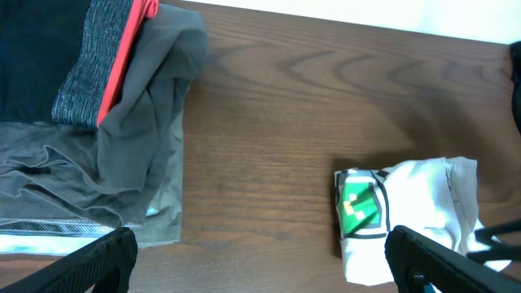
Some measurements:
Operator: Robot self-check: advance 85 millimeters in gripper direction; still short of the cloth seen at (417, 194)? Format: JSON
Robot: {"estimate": true}
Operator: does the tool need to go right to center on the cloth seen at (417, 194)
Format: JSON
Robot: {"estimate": true}
